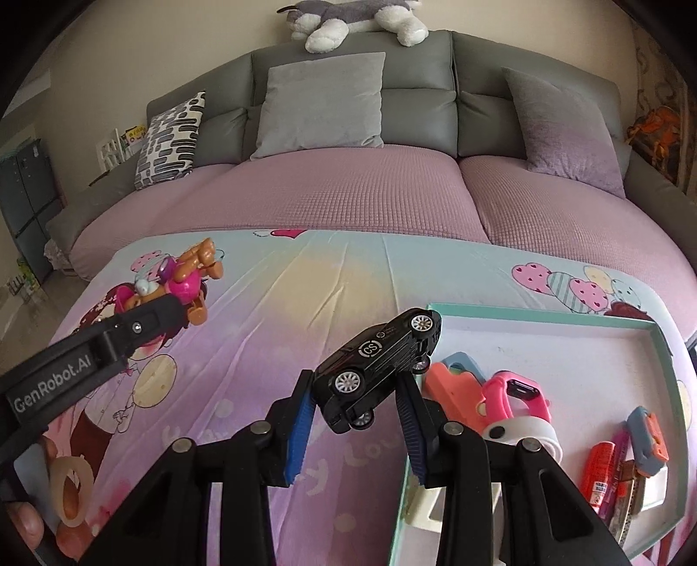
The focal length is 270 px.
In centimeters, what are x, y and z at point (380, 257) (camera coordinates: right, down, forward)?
(3.2, -5.9, 30.6)

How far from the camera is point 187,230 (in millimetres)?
450

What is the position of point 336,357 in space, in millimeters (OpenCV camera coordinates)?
(-7, 22, 116)

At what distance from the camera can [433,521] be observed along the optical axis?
0.355 ft

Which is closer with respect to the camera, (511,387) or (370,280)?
(511,387)

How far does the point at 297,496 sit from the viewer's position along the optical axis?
0.148 m

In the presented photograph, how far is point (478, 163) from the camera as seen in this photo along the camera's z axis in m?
0.629

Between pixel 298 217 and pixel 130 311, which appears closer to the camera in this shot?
pixel 130 311

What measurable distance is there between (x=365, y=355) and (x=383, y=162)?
22.73 inches

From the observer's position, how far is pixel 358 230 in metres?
0.381

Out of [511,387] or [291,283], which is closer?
[511,387]

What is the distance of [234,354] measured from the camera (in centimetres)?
23.1

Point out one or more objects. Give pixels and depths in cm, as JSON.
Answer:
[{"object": "teal-rimmed tray", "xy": [523, 311], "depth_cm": 19.5}, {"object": "black toy car", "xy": [379, 366], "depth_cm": 10.8}]

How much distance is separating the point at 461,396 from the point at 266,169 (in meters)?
0.673

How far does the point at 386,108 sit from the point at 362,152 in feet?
0.783

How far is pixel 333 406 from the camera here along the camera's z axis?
10.0 centimetres

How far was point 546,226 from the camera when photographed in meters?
0.355

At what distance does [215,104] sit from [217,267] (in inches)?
44.57
